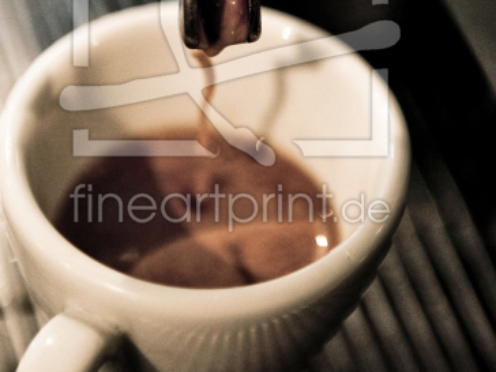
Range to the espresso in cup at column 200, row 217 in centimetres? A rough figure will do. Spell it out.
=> twenty-three centimetres
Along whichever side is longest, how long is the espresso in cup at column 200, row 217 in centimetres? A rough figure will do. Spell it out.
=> five centimetres
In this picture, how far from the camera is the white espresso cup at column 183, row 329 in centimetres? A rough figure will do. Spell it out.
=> eighteen centimetres
